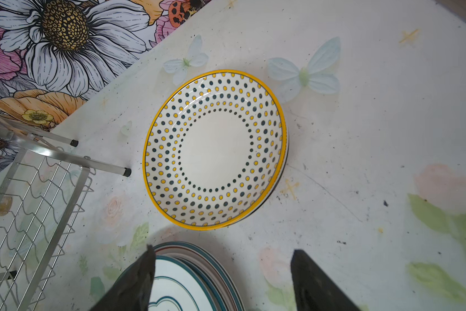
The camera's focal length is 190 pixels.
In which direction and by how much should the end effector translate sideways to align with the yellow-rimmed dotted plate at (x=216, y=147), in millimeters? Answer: 14 left
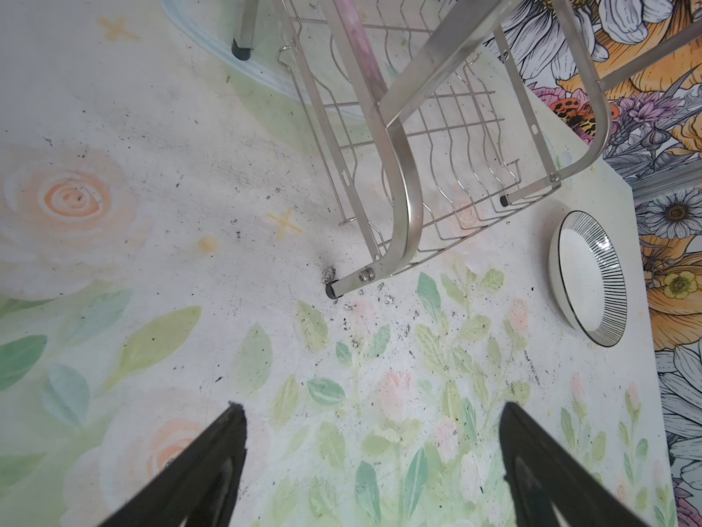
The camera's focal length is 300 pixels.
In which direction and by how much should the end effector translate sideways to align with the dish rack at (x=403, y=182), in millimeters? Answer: 13 right
